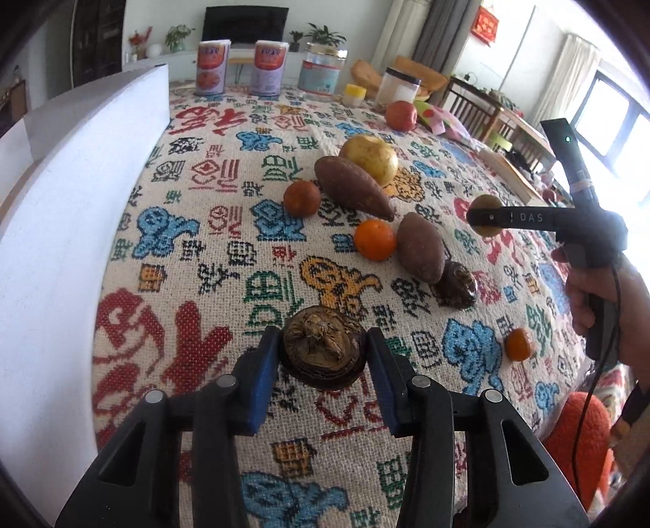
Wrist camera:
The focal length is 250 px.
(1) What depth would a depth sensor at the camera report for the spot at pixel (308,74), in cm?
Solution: 39.9
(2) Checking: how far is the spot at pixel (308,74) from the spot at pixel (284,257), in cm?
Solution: 44.2
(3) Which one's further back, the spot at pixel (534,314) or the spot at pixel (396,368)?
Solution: spot at pixel (534,314)
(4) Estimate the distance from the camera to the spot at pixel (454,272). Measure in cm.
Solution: 19.2
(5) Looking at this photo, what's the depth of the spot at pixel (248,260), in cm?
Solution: 17.9
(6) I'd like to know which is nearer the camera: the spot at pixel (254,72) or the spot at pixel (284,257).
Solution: spot at pixel (284,257)
